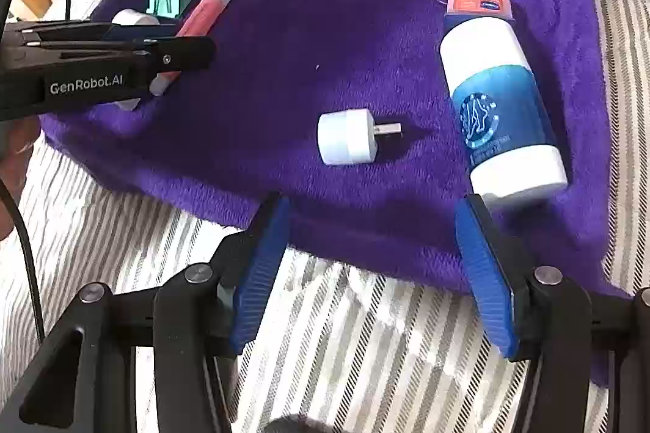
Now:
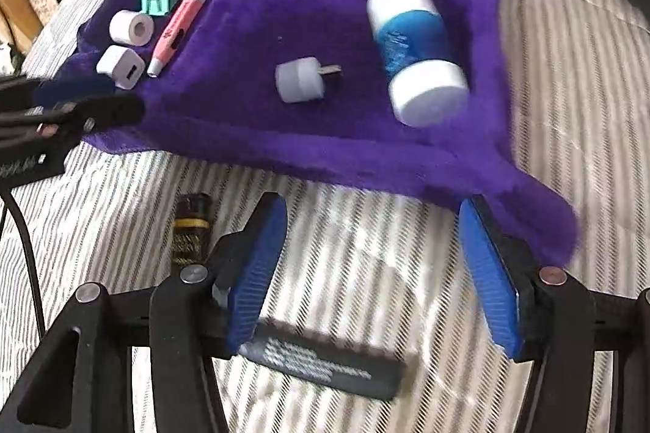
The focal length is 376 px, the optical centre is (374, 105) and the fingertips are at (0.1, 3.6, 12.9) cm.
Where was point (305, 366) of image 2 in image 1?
out of view
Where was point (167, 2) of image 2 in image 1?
[178, 3]
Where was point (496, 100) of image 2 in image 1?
[595, 190]
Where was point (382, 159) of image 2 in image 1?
[453, 265]
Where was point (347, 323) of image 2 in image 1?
[393, 429]
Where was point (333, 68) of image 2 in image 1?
[392, 128]
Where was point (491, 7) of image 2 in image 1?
[588, 58]
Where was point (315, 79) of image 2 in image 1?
[370, 142]
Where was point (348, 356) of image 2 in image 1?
out of view
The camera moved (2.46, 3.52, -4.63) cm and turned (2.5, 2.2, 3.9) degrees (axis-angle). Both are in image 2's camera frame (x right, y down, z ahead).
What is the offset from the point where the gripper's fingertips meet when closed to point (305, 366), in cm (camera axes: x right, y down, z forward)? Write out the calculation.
Match in image 1: out of view, so can't triangulate
Depth by eye ≈ 13.2 cm
Right of the camera ≈ -3.0 cm
Down from the camera ≈ 11.3 cm
From the fingertips = (right, down, depth) - fingertips = (-3.0, 11.3, 13.2) - (0.1, 3.6, 12.9) = (-3.1, 7.7, 0.3) cm
If I closed now, would that point be between the fingertips? no
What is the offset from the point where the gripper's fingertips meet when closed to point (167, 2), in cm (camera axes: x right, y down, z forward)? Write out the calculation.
Match in image 1: (178, 3)
Lens distortion: too large to triangulate
Depth by eye ≈ 28.2 cm
Right of the camera ≈ -17.9 cm
Down from the camera ≈ -8.9 cm
From the fingertips = (right, down, depth) - fingertips = (-17.9, -8.9, 28.2) - (0.1, 3.6, 12.9) = (-18.0, -12.5, 15.3) cm
If I closed now, would that point be between the fingertips? no
